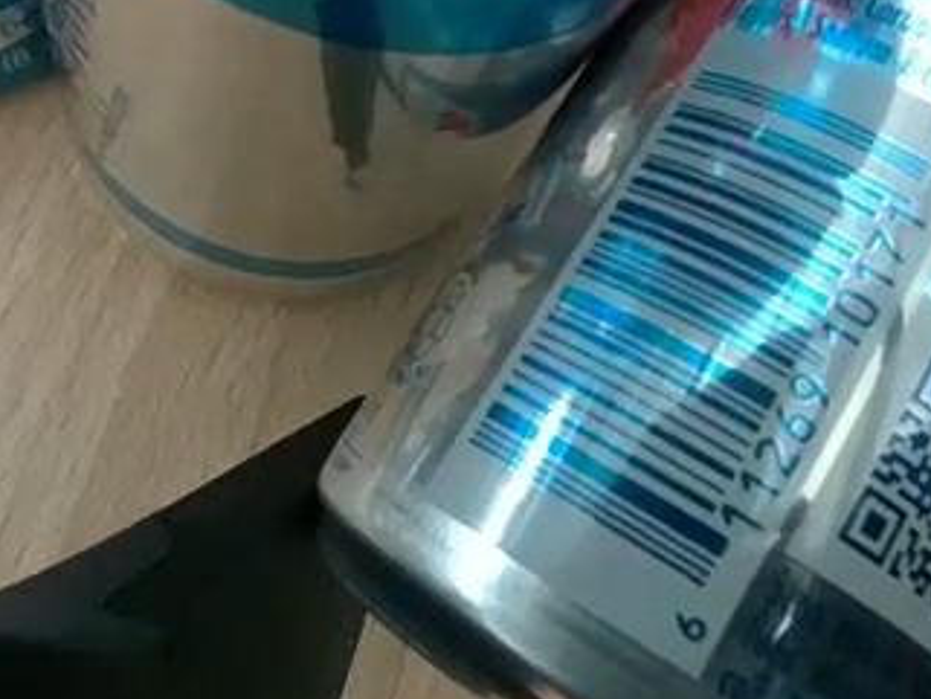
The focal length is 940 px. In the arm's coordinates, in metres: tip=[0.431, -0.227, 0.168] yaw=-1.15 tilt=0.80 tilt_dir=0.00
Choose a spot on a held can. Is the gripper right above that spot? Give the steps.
Held can: at (781, 291)
Spot straight below the gripper: (642, 434)
Error right in the image ≈ -0.011 m (measured parallel to the ground, though from here the point appears right of the landing spot)
Error up in the image ≈ 0.002 m
Image right, in the arm's axes = (cos(yaw), sin(yaw)) = (cos(-1.15), sin(-1.15)) = (0.408, -0.913)
Image up, in the arm's axes = (-sin(yaw), cos(yaw)) = (0.913, 0.408)
Move = error right × image right + error up × image up = -0.011 × (0.408, -0.913) + 0.002 × (0.913, 0.408) = (-0.003, 0.011) m
New position = tip + move = (0.431, -0.227) + (-0.003, 0.011) = (0.428, -0.216) m
Length of the move = √((-0.003)² + 0.011²) = 0.011 m
Lined up (within 0.02 m)? 0.011 < 0.02, so yes
